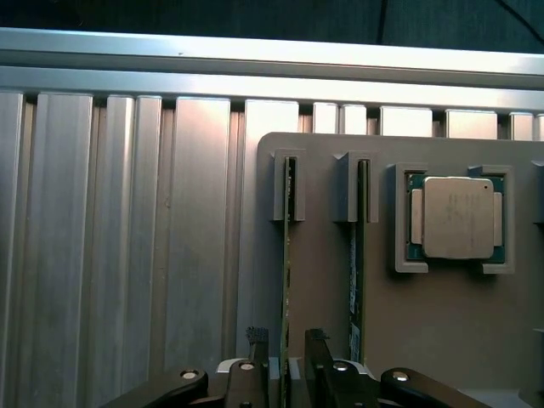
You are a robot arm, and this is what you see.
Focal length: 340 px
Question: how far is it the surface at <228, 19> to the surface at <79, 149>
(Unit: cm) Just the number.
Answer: 105.4

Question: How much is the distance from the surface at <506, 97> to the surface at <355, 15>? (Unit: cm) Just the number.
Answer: 106.9

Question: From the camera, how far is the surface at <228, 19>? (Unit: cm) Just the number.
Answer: 107.2

